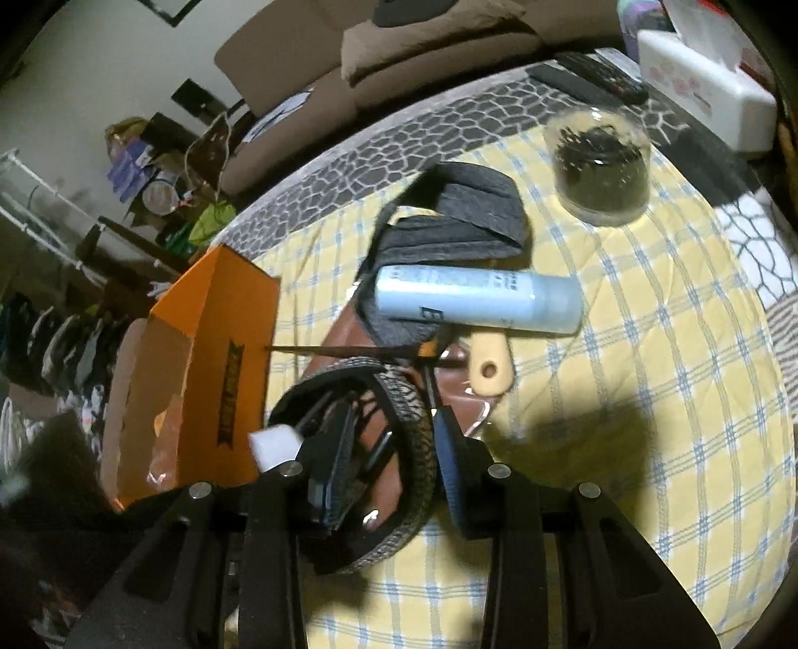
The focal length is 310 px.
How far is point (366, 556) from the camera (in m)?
0.15
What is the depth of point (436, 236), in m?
0.19
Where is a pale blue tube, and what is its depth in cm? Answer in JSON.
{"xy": [527, 300], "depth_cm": 15.6}
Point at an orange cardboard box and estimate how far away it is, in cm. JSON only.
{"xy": [198, 361], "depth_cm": 21.7}
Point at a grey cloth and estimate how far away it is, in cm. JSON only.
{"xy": [483, 221], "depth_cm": 18.7}
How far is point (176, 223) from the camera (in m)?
1.35
